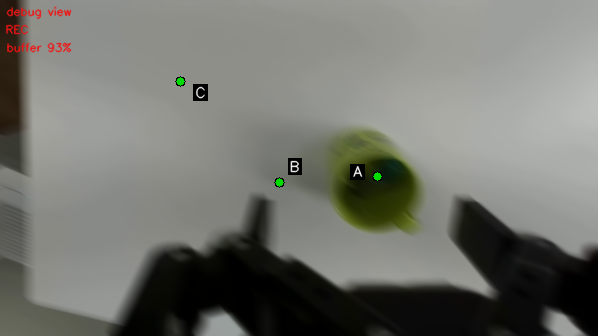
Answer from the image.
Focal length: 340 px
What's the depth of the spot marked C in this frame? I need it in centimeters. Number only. 39.6
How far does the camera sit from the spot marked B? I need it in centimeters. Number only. 44.0
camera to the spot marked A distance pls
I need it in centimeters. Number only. 34.1
